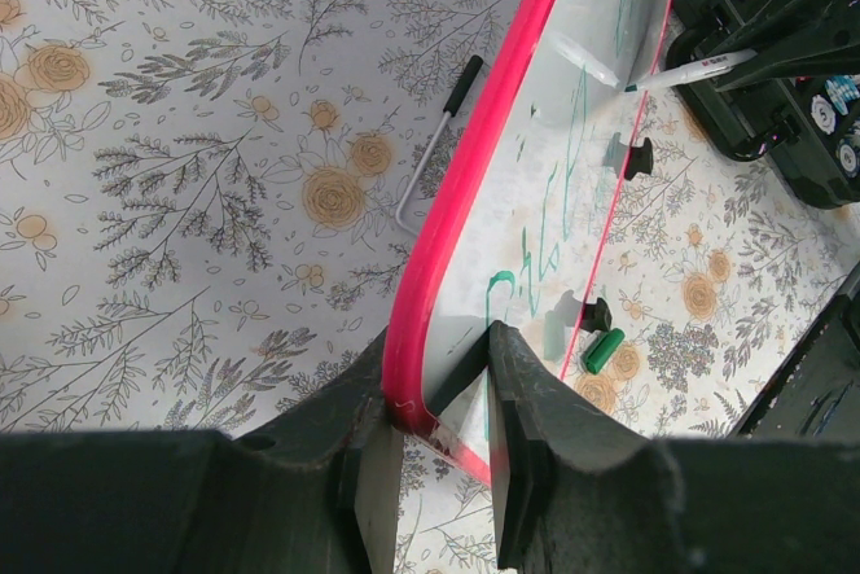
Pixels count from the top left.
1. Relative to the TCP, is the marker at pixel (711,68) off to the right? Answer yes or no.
Yes.
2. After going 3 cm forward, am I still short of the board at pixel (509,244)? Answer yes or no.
No.
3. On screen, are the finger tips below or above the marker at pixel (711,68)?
The finger tips appear below the marker at pixel (711,68) in the photo.
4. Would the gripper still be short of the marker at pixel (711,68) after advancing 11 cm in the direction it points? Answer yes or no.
Yes.
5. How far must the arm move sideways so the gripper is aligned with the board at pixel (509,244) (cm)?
Roughly 1.4 cm right.
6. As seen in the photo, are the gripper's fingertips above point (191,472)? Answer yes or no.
Yes.
